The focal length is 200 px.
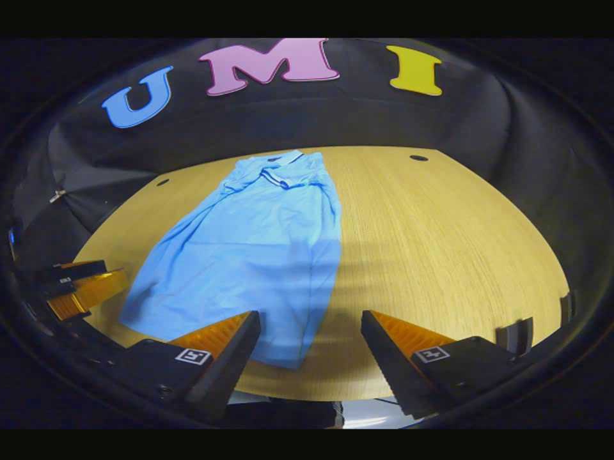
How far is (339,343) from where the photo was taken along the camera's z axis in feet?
0.504

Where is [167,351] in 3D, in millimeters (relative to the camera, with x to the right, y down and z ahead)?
(-71, 67, 54)

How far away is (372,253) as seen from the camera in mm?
241

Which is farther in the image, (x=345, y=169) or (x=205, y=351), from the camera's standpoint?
(x=345, y=169)

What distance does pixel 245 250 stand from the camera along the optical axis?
26.4 cm

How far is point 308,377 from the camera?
126mm

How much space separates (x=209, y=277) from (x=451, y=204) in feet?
1.482

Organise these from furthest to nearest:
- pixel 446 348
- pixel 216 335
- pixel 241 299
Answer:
pixel 241 299 > pixel 216 335 > pixel 446 348

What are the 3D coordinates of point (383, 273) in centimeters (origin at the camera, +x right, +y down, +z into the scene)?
(9.3, 5.8, 21.6)

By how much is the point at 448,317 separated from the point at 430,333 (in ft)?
0.371

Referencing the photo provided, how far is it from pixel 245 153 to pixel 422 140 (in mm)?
679

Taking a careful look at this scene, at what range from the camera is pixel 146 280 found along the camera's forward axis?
213mm

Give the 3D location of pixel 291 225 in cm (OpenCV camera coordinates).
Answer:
(-2.3, -0.7, 29.9)

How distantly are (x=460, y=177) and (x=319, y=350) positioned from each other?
0.599m

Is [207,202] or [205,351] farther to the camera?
[207,202]

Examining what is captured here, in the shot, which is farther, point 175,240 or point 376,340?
point 175,240

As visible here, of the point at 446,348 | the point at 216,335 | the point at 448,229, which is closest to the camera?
the point at 446,348

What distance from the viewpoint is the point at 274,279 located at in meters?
0.219

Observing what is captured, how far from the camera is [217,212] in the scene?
0.358 meters

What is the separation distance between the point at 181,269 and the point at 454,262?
1.308ft

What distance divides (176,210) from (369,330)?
1.619 feet

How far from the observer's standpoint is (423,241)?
0.244 m

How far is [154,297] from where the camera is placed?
0.633ft
